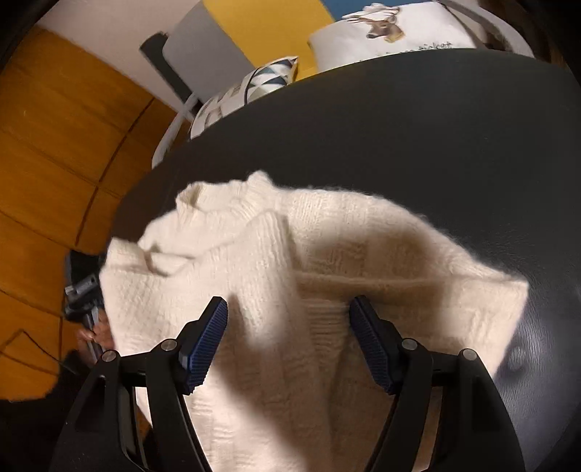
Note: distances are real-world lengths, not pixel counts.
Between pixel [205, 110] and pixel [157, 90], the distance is 0.833 metres.
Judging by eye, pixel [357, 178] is 0.166 metres from the camera.
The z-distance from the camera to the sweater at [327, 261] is 0.132 metres.
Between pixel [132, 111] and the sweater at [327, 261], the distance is 1.637 metres.
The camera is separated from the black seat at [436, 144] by 0.131 metres.
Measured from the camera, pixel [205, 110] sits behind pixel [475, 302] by 0.737 metres.
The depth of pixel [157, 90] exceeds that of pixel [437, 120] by 0.995 metres.
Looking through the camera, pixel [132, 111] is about 1.028 metres away.
